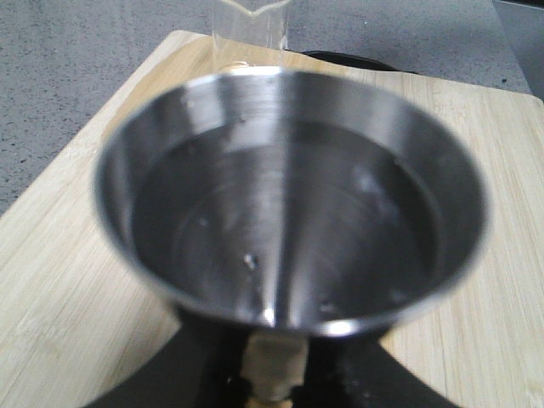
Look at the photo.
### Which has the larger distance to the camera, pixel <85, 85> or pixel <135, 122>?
Pixel <85, 85> is the farther one.

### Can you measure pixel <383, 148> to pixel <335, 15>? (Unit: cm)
It comes to 34.6 cm.

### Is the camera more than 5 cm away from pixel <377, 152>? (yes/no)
yes

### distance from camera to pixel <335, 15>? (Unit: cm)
Depth: 42.2 cm.

